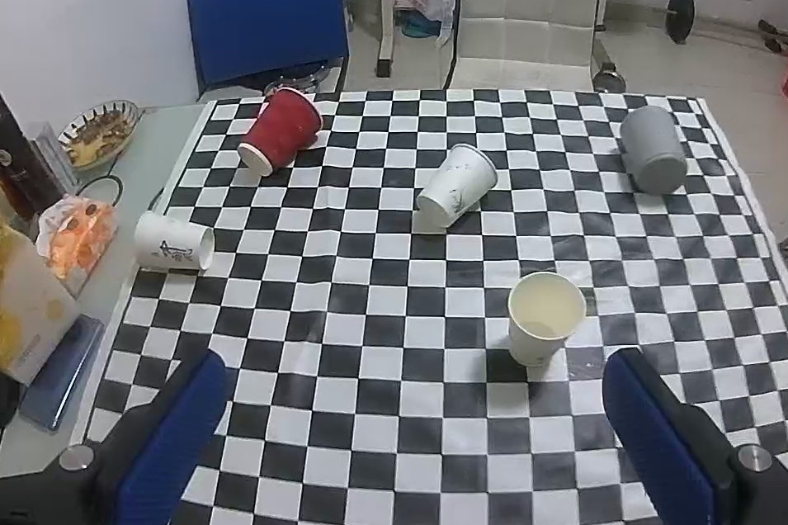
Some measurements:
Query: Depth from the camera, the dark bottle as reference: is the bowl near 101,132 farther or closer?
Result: farther
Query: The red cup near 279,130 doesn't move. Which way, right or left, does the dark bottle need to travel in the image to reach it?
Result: right
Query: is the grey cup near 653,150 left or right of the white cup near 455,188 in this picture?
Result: right
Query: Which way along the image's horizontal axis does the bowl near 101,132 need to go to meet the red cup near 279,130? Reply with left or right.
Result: right
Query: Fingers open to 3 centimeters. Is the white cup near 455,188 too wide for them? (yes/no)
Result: yes
